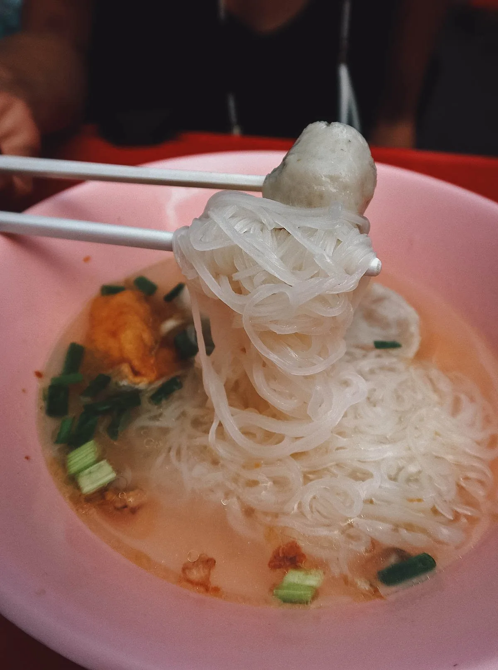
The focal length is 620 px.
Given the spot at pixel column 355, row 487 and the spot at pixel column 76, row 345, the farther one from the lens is the spot at pixel column 76, row 345.
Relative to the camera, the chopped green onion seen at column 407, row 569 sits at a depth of 18.2 centimetres.
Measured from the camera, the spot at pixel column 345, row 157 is 18.1 centimetres away.
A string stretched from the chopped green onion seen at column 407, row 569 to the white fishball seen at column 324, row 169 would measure 11.9 centimetres.
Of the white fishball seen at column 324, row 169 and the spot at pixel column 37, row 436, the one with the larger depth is the spot at pixel column 37, row 436.
